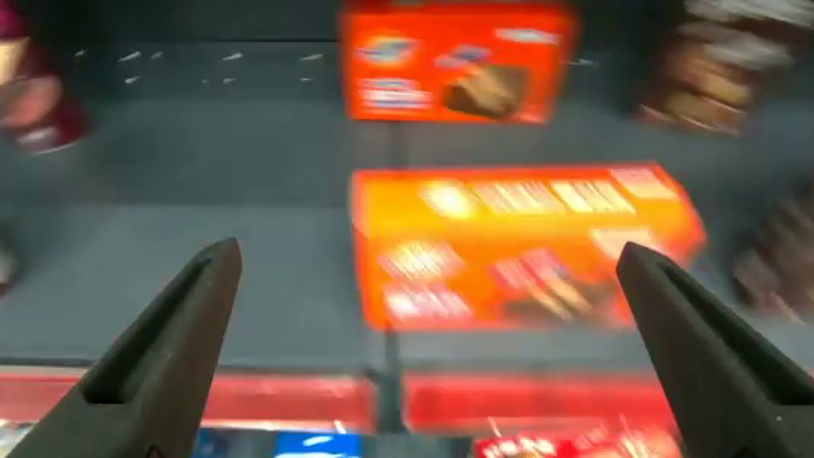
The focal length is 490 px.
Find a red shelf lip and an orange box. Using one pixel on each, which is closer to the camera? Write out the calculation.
Red shelf lip: pixel (11, 392), depth ≈ 33.0 cm
Orange box: pixel (449, 61), depth ≈ 44.0 cm
Depths: 33.0 < 44.0
Closer: red shelf lip
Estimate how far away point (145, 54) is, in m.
0.463
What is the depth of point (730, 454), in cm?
8.0
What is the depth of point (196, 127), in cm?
45.6
